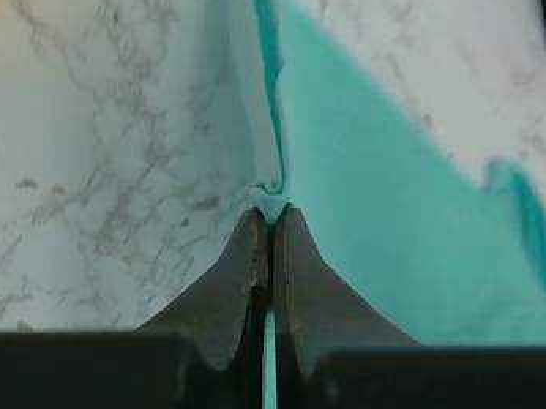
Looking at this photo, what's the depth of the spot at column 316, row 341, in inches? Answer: 3.0 in from the camera.
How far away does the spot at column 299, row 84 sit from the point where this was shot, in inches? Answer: Estimated at 20.2 in.
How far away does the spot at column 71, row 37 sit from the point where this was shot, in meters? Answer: 0.435 m.
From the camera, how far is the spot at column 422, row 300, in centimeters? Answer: 53.6 cm or so.
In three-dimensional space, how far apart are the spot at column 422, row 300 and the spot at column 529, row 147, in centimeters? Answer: The distance is about 22.2 cm.
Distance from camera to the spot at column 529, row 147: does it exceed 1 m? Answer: no
